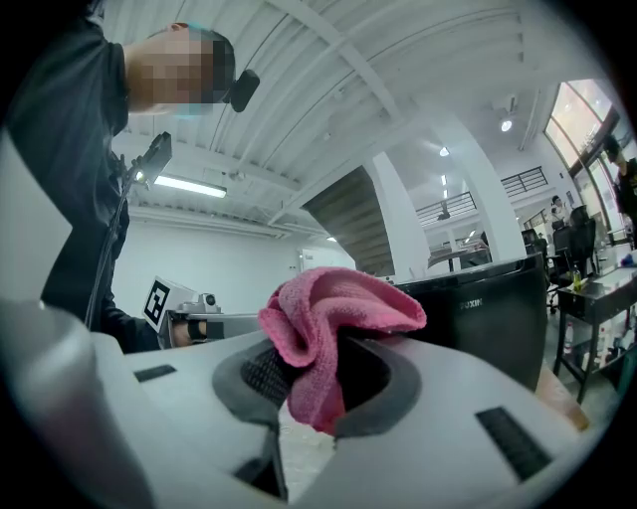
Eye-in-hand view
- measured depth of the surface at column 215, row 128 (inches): 47.7
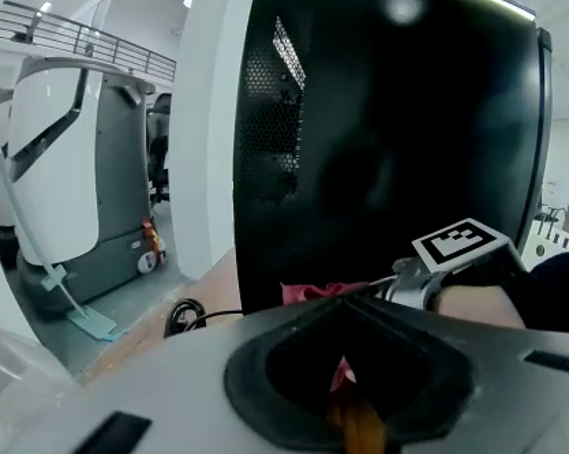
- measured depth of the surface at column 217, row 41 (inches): 28.6
